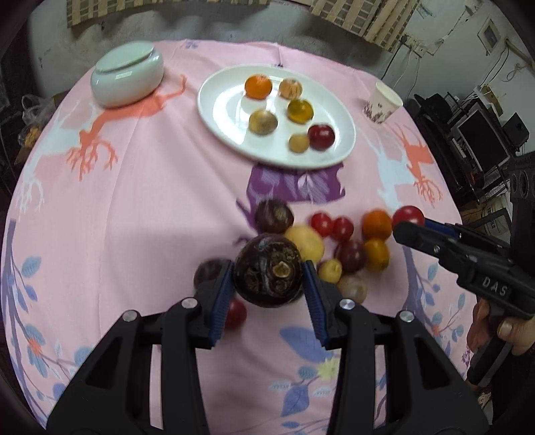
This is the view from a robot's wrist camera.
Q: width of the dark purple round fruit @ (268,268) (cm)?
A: 3.8 centimetres.
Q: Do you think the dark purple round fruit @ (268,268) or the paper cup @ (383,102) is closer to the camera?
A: The dark purple round fruit.
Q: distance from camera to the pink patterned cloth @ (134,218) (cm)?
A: 19.0 centimetres.
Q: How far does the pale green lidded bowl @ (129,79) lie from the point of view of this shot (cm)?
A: 20.9 centimetres.
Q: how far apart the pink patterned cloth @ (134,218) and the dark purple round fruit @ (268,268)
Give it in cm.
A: 17.0 centimetres.
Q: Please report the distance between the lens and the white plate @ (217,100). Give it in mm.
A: 283 millimetres.
